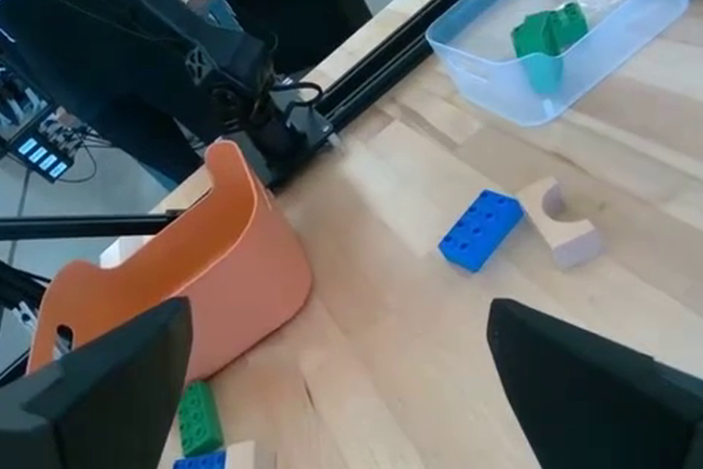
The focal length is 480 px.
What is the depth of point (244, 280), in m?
0.39
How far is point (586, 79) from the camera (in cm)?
40.9
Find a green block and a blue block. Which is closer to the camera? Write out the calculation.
Green block: pixel (200, 423), depth ≈ 41.6 cm
Blue block: pixel (472, 240), depth ≈ 37.1 cm
Compare the depths: 37.1 < 41.6
Answer: blue block
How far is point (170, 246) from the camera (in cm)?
54.5
